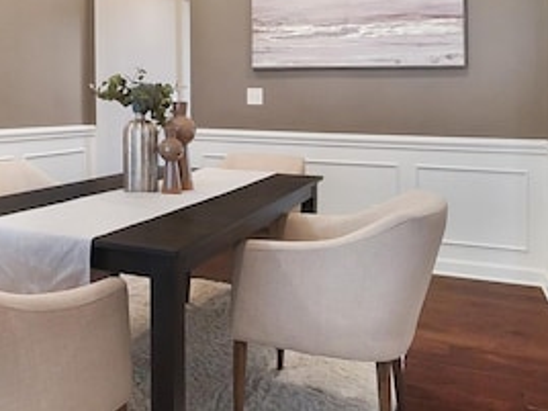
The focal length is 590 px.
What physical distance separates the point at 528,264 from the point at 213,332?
7.19 feet

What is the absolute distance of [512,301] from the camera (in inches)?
147

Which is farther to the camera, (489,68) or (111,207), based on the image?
(489,68)

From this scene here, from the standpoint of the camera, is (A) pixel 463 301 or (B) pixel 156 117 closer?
(B) pixel 156 117

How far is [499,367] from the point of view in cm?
283

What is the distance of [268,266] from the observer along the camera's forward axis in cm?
197

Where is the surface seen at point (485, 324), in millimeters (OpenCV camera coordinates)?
(1038, 585, 3355)

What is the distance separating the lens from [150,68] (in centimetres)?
571

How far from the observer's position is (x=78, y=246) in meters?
1.59

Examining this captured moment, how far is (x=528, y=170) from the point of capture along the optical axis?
4002 mm

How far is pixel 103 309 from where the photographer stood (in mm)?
1420

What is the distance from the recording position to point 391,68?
4.12m

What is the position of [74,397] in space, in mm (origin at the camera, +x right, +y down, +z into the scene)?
(-467, 442, 1344)

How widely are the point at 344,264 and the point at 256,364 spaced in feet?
3.07

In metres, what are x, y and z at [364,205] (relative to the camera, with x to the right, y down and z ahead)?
(0.59, -0.02, 4.32)

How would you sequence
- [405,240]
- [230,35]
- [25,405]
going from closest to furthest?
[25,405], [405,240], [230,35]

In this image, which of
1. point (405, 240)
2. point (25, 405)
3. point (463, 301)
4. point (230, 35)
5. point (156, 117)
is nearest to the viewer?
point (25, 405)

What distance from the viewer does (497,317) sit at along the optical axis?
345cm

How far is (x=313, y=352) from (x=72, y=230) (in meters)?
0.87

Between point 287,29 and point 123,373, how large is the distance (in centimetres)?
323

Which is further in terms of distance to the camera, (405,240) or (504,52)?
(504,52)

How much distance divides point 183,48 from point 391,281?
5403 mm

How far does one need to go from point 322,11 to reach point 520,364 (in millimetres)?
2516
